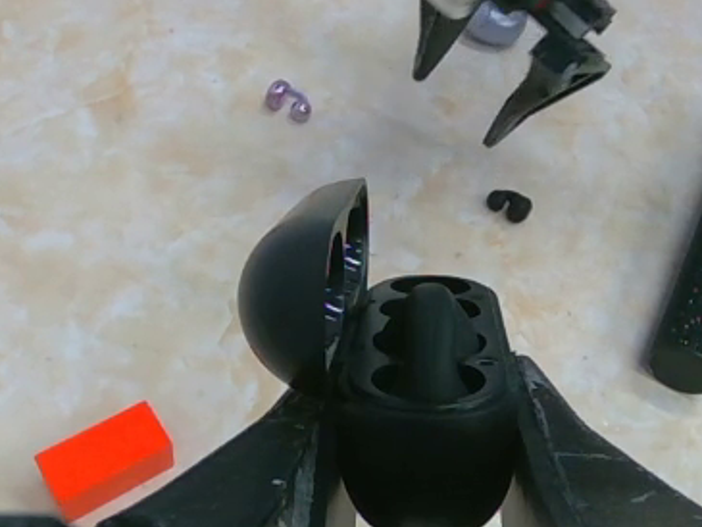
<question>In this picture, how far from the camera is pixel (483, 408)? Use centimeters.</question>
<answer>Around 10.0 centimeters</answer>
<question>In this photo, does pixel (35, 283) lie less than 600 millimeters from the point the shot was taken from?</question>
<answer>Yes</answer>
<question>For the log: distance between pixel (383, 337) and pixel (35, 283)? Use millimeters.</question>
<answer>Around 355 millimeters</answer>
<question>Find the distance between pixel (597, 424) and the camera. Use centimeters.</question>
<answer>Around 41.7 centimeters</answer>
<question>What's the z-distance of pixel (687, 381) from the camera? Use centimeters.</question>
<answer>Around 42.1 centimeters</answer>
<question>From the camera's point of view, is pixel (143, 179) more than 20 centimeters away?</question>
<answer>Yes</answer>
